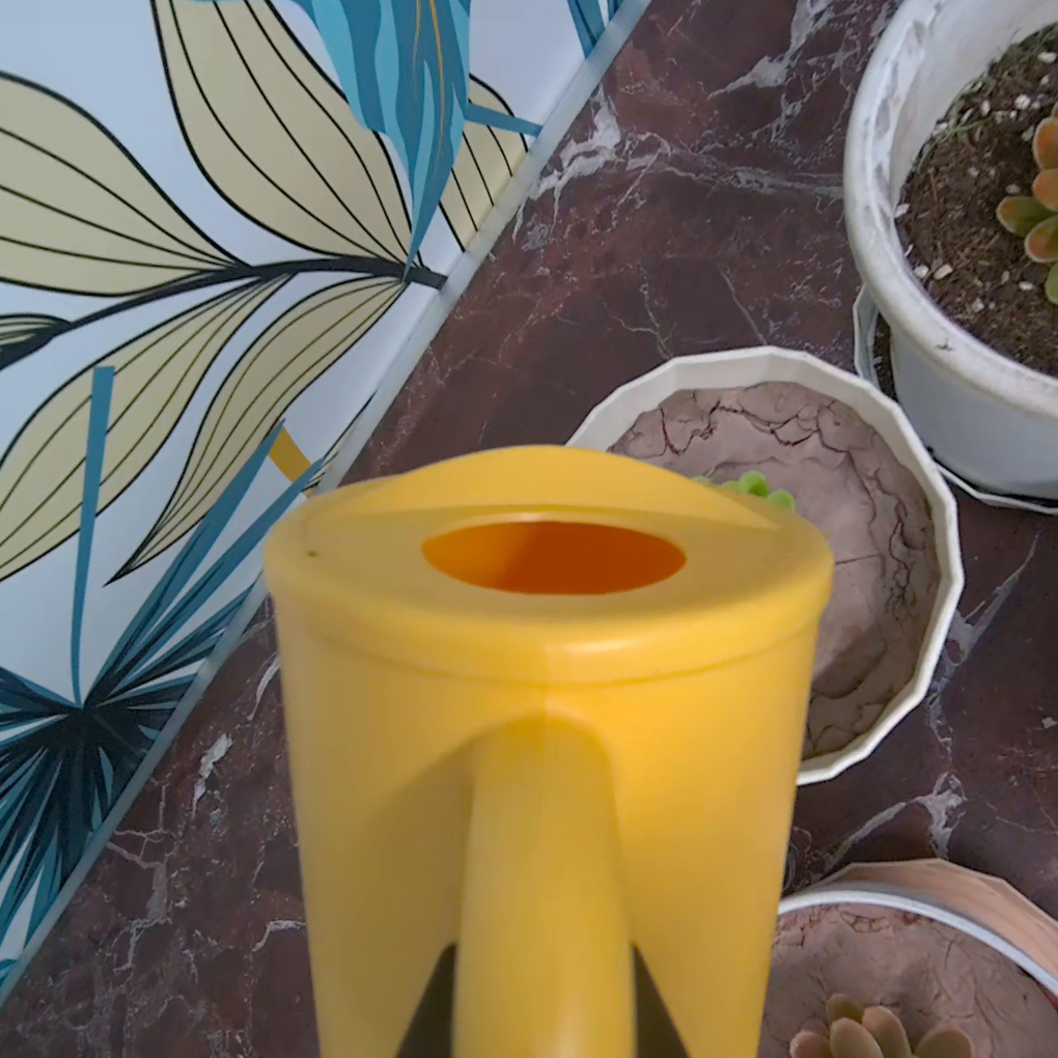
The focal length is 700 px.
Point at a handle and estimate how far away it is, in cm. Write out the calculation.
Position in the image: (540, 951)
Edge pixels: (455, 958), (632, 958)
Size in the image = 632 - 455 = 177 px
Physical size ~ 1.6 cm
Distance = focal length * physical size / size in the image = 700 * 1.6 / 177 = 6.3 cm
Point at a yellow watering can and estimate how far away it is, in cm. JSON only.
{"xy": [548, 618], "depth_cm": 8.1}
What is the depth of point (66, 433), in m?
0.36
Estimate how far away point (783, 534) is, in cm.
11.7
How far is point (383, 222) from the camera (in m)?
0.42
